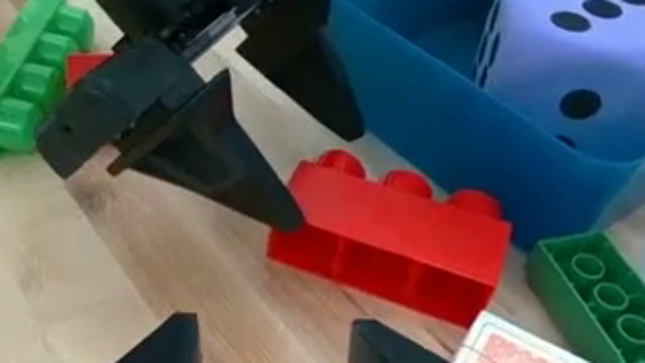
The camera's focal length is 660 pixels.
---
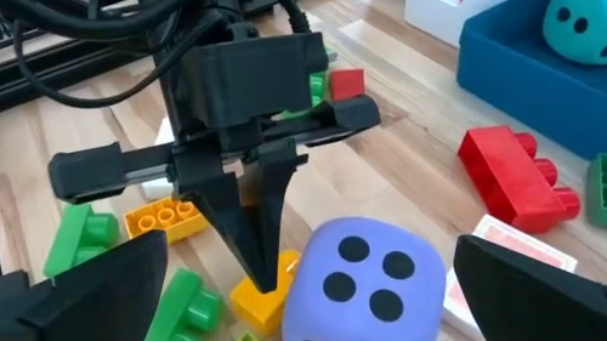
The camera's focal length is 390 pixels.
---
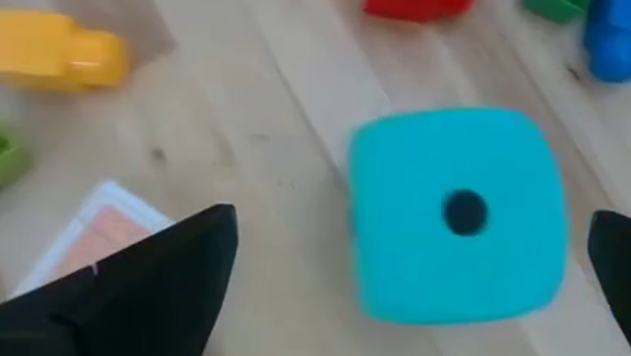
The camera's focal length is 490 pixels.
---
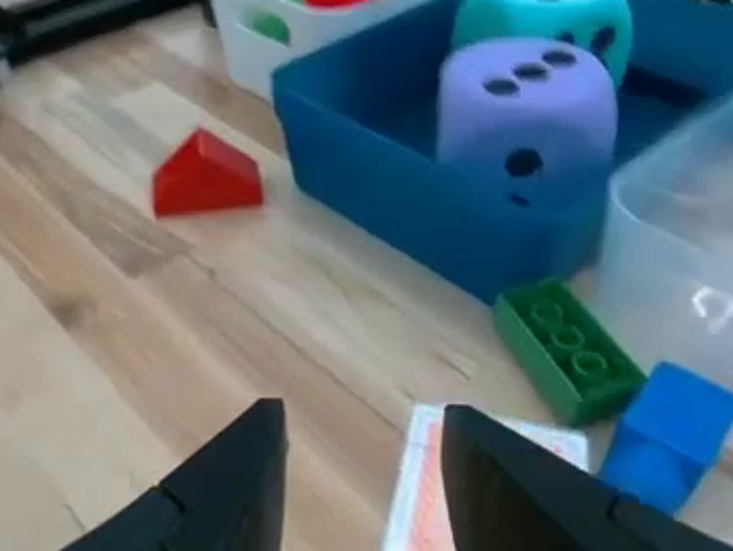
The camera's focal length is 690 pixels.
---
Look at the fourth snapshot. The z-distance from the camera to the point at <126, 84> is 51.9cm.
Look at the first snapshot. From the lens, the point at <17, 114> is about 32.6cm away.
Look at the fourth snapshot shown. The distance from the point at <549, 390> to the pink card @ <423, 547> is 9.7cm.
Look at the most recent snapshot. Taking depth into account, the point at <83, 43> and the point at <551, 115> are 42.5cm apart.
